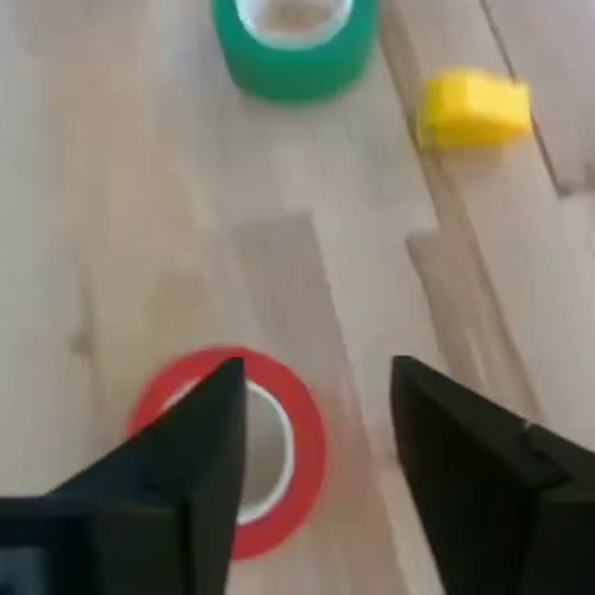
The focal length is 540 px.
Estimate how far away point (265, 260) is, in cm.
19.6
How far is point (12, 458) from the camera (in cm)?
18.8
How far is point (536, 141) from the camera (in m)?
0.197
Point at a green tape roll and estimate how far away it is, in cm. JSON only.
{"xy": [288, 66], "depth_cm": 19.1}
